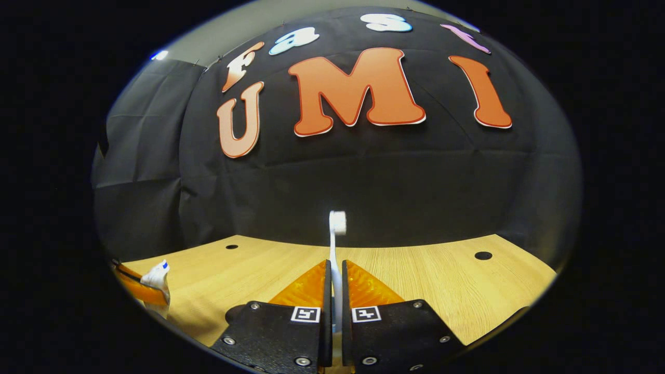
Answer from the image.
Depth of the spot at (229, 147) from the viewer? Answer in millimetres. About 564 mm.
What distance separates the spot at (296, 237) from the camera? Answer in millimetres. About 568 mm.
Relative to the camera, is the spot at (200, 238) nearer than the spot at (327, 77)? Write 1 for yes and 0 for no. 0
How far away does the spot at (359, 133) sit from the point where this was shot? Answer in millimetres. About 402 mm.
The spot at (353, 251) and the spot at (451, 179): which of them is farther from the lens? The spot at (353, 251).
